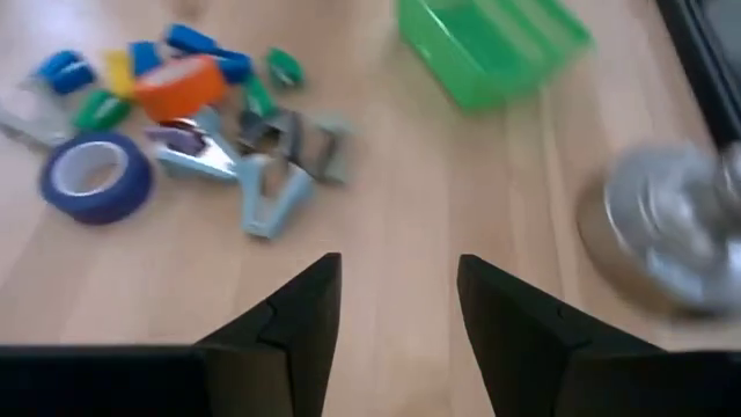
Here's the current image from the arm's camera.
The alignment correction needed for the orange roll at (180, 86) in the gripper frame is 5.6 inches to the left and 1.8 inches up.
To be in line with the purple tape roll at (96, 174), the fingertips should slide 8.0 inches to the left.
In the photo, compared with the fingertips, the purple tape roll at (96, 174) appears higher.
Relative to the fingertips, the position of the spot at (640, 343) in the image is lower.
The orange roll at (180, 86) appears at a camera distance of 10.1 inches.
